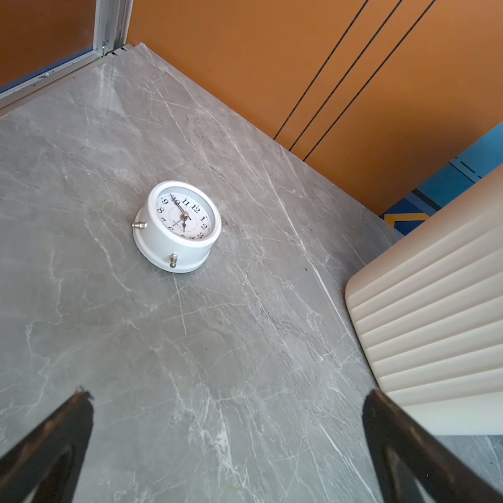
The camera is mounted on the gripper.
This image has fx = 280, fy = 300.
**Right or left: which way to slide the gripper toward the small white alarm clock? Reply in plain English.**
The side of the gripper that the small white alarm clock is on is the left.

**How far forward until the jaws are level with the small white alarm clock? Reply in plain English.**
The axial distance from the jaws to the small white alarm clock is 20.9 cm.

